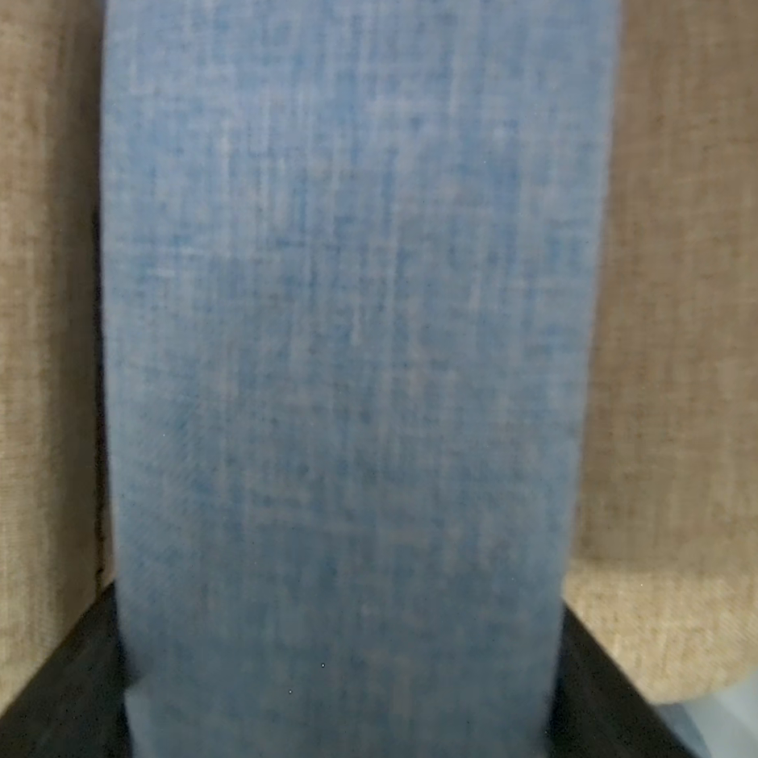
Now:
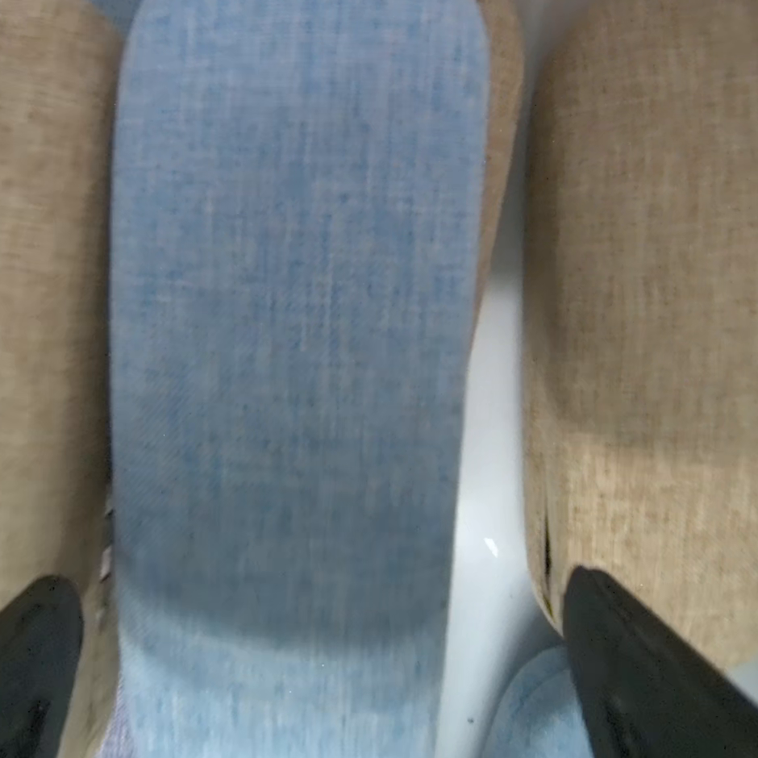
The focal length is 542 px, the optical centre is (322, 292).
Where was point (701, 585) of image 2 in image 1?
[677, 591]
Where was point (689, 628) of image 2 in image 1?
[663, 643]
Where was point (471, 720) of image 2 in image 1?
hidden
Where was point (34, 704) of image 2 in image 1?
on the gripper
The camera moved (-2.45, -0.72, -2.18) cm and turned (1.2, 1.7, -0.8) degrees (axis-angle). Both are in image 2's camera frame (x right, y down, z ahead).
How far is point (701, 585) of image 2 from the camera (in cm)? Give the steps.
Same point in image 1: (677, 591)
Lens distortion: small, but non-square pixels can throw off triangulation
Depth by eye ≈ 12.6 cm
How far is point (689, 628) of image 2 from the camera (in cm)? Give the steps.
Same point in image 1: (663, 643)
Lens distortion: small, but non-square pixels can throw off triangulation
Depth by eye ≈ 12.9 cm
